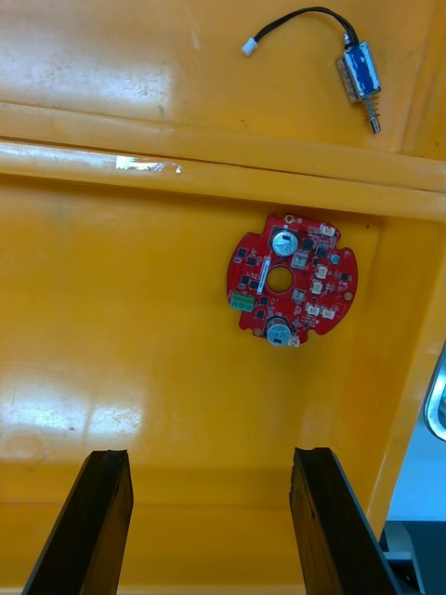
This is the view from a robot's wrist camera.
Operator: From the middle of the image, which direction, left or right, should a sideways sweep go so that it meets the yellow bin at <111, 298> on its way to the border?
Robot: left
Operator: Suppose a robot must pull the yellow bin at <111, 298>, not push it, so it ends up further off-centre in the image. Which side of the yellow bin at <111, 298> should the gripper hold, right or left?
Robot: left
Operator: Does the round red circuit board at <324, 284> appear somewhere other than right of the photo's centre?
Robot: no
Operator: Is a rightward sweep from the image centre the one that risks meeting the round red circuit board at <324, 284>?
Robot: yes
